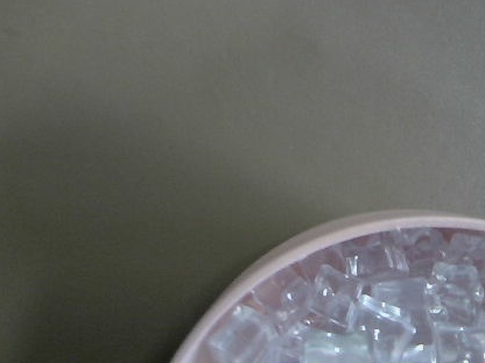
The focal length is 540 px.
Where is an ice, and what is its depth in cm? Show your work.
Location: (381, 307)
Edge pixels: (355, 302), (402, 349)
Apparent size = √((402 − 355)² + (349 − 302)²) = 66 px
True size ≈ 2.5 cm
Distance from the camera = focal length × true size / apparent size = 540 × 2.5 / 66 = 20.5 cm
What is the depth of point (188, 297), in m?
0.279
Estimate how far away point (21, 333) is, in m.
0.277
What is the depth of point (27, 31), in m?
0.264
